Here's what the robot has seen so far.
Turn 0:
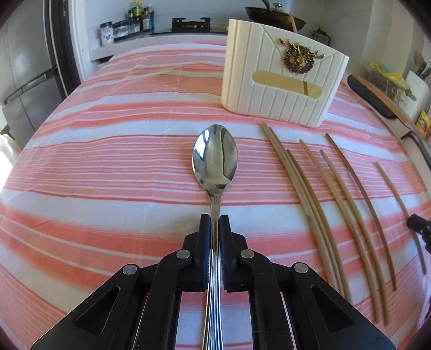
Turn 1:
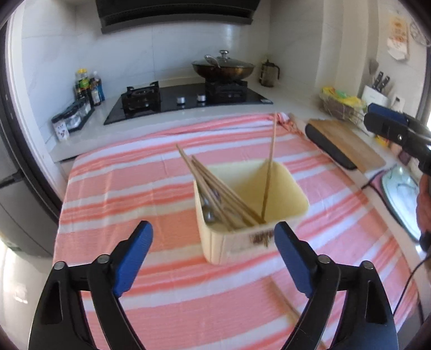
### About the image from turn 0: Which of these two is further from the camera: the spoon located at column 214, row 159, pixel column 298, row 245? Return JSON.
{"estimate": "spoon located at column 214, row 159"}

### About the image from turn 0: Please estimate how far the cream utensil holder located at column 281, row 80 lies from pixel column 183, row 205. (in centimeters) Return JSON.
{"estimate_cm": 17.7}

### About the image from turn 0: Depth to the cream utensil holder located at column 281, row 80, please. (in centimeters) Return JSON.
{"estimate_cm": 17.4}

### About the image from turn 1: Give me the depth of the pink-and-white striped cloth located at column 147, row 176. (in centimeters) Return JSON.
{"estimate_cm": 43.5}

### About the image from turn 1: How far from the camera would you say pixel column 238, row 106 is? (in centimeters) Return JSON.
{"estimate_cm": 68.2}

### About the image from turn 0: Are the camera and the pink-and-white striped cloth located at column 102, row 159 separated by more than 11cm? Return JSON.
{"estimate": true}

